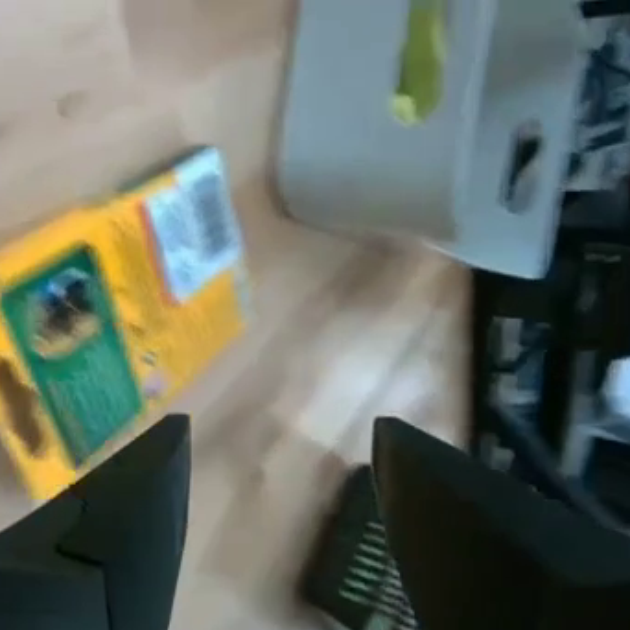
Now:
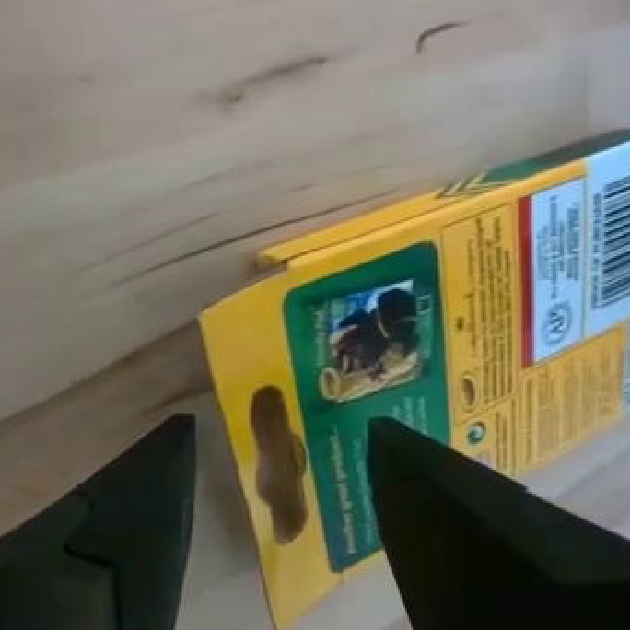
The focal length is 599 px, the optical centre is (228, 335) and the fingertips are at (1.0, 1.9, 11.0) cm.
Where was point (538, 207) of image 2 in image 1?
[151, 206]
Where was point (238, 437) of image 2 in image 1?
out of view
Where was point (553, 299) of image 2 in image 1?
[179, 262]
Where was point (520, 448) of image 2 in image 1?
[184, 362]
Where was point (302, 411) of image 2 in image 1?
[28, 370]
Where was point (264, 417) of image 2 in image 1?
[3, 373]
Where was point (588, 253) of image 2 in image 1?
[193, 229]
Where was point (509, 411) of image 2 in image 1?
[168, 340]
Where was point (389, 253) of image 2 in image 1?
[60, 254]
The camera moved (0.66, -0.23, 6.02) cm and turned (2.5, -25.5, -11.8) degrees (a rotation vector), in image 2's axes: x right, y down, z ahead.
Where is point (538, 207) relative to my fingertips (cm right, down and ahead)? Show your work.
Match in image 1: (151, 206)
Lens distortion: small
Corrected for the turn = (151, 206) rotated by (-2.5, 25.5, 11.8) degrees = (450, 242)
Shift in x = 450 - 538 = -88 px
Pixels from centre = 450 - 228 = 222 px
Depth = (focal length * move right - pixels from centre * move ahead) / shift = (599 * 0.66 - 222 * 6.02) / (-88) = (395.34 - 1336.44) / (-88) = -941.1 / (-88) = 10.7 cm
Right of the camera = (x - centre x) * depth / focal length = (538 - 228) * 10.7 / 599 = 5.5 cm
Down from the camera = (y - centre y) * depth / focal length = (207 - 335) * 10.7 / 599 = -2.3 cm
Offset = (right, down, depth) - fingertips = (5.5, -2.3, 10.7) - (1.0, 1.9, 11.0) = (4.5, -4.2, -0.3) cm
Between the fingers? no
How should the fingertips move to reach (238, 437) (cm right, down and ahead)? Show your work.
Match in image 1: out of view, so can't triangulate
Estimated depth: about 10.0 cm
Right of the camera = (x - centre x) * depth / focal length = (238 - 228) * 10.0 / 599 = 0.2 cm
Down from the camera = (y - centre y) * depth / focal length = (437 - 335) * 10.0 / 599 = 1.7 cm
Offset = (right, down, depth) - fingertips = (0.2, 1.7, 10.0) - (1.0, 1.9, 11.0) = (-0.8, -0.2, -1.0) cm
Between the fingers? yes
